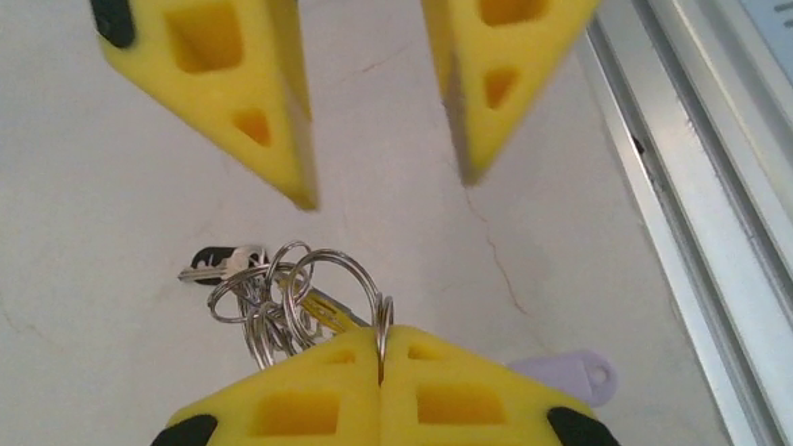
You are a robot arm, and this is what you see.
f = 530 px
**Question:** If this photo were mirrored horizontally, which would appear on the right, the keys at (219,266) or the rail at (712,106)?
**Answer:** the keys

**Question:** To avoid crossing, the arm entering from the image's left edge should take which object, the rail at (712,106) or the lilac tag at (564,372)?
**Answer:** the lilac tag

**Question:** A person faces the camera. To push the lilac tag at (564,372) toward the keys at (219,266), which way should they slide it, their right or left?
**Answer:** right

